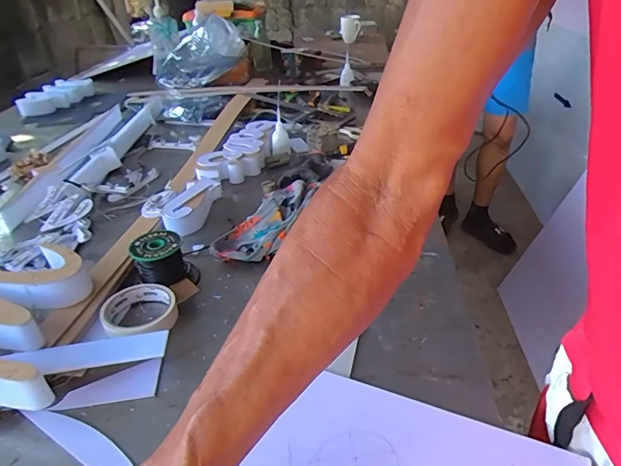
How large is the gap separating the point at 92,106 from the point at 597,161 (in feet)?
4.802

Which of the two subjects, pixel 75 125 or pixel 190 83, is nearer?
pixel 75 125

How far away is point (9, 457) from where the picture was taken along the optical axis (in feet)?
1.448

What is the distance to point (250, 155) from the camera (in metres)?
0.950

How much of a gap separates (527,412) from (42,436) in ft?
4.226

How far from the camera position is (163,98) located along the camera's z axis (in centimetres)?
138.0

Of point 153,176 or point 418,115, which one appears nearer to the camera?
point 418,115

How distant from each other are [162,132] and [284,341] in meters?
1.112

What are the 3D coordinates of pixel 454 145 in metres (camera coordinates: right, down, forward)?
(0.088, -0.053, 0.274)

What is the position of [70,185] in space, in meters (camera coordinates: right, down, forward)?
(-0.435, -0.086, 0.840)

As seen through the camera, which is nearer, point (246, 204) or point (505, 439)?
point (505, 439)

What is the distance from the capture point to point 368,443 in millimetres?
426

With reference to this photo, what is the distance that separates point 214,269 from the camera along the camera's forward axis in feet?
2.277

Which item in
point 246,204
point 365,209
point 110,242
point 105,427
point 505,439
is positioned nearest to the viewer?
point 365,209

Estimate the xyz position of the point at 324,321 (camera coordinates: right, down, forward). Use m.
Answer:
(0.009, 0.053, 0.274)

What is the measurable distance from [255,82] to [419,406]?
4.039 ft

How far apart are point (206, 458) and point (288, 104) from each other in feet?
3.879

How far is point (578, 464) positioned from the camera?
0.391 m

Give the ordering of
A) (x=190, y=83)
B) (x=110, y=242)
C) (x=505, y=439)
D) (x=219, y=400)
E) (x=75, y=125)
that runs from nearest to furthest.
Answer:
(x=219, y=400)
(x=505, y=439)
(x=110, y=242)
(x=75, y=125)
(x=190, y=83)

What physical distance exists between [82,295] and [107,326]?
3.32 inches

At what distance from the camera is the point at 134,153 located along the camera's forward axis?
108.5 cm

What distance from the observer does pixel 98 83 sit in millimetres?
1568

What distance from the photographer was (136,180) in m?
0.942
